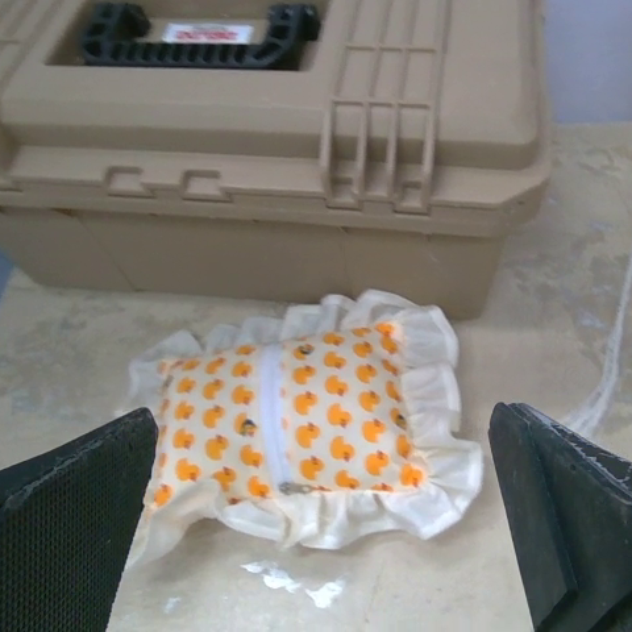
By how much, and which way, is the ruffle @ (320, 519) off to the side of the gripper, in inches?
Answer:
left by 0.7 inches
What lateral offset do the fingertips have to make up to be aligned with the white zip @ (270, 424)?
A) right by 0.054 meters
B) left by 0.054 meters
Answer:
B) left by 0.054 meters
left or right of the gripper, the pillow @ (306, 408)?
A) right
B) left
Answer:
B) left
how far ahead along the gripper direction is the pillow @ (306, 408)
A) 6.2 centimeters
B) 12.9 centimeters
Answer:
B) 12.9 centimeters
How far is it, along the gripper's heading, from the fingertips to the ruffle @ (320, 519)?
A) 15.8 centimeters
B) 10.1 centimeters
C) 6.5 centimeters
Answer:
C) 6.5 centimeters
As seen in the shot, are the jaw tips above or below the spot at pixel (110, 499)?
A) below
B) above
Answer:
B) above
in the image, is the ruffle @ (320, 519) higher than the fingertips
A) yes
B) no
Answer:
B) no
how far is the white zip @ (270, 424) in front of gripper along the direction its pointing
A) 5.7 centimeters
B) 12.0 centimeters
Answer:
B) 12.0 centimeters
